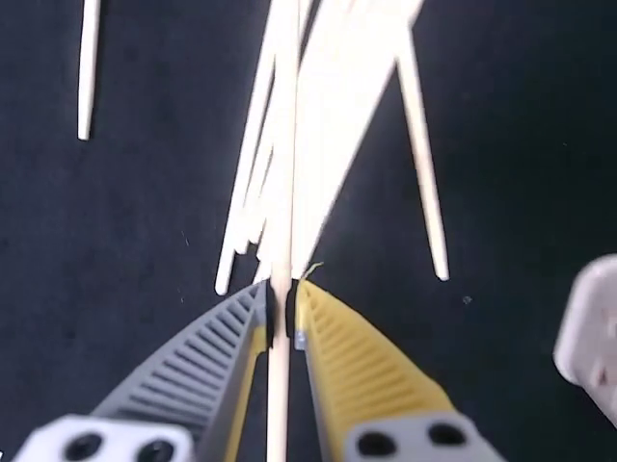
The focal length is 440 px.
**Given 30 centimeters, is the point at (521,47) nearer the camera than that?
(a) Yes
(b) No**
a

**Estimate the distance between the camera and the point at (159,372).
(a) 18.2 centimeters
(b) 35.8 centimeters
(c) 9.3 centimeters
(d) 4.7 centimeters**
c

**What distance is the point at (254,49) from the camera at?
(a) 37.6 centimeters
(b) 17.3 centimeters
(c) 81.7 centimeters
(d) 177.5 centimeters**
b

**camera to the point at (574,186) distance pls
(a) 9.3 centimeters
(b) 19.2 centimeters
(c) 13.4 centimeters**
b

**Compute the depth of the point at (576,113) in camera coordinates.
(a) 10.9 centimeters
(b) 18.1 centimeters**
b

**Say how far the point at (159,372) is from the point at (576,113).
(a) 18.5 centimeters
(b) 8.8 centimeters
(c) 38.9 centimeters
(d) 81.8 centimeters**
a

